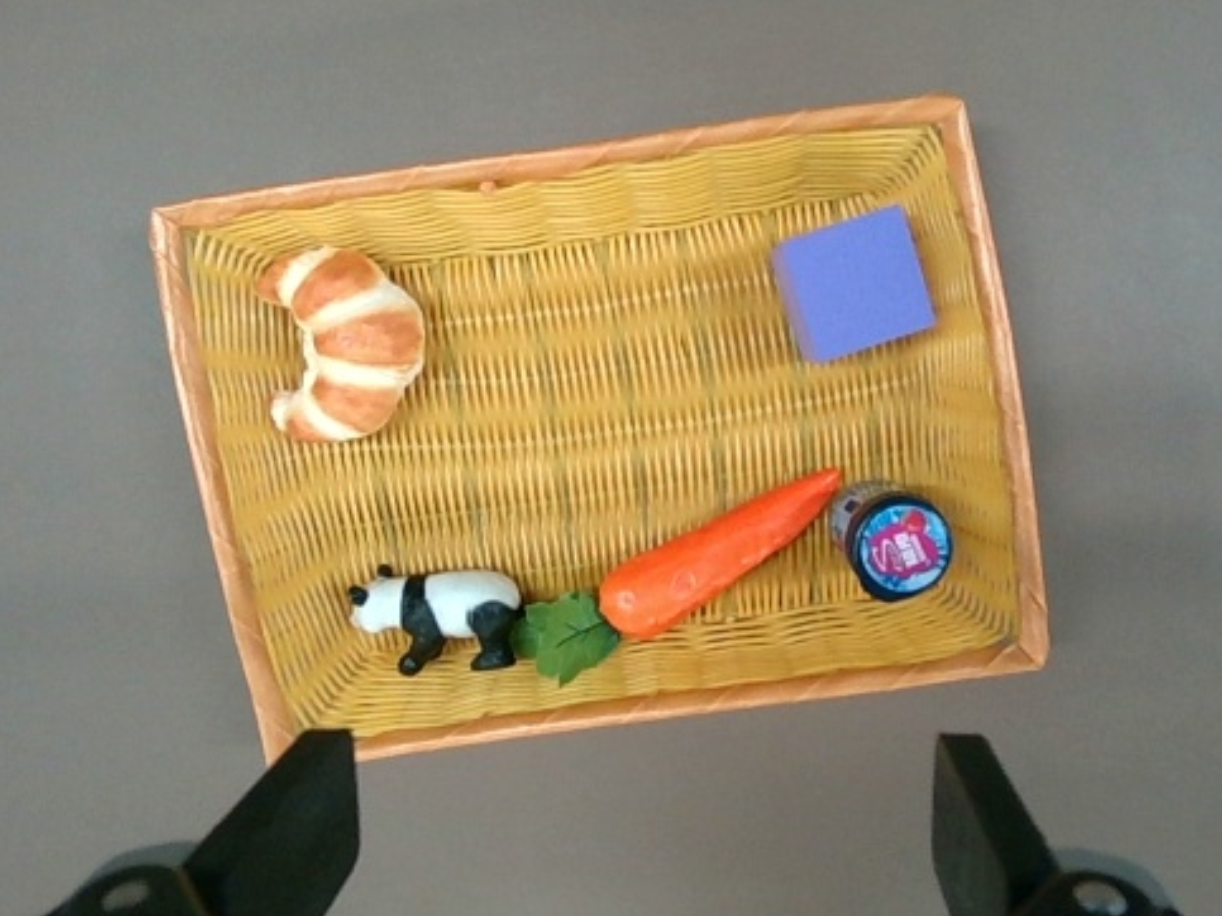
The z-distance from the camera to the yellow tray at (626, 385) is 0.532 meters.
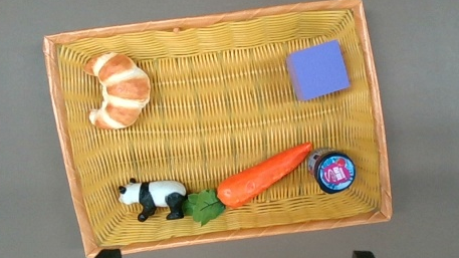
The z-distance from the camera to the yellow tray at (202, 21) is 0.476 meters.
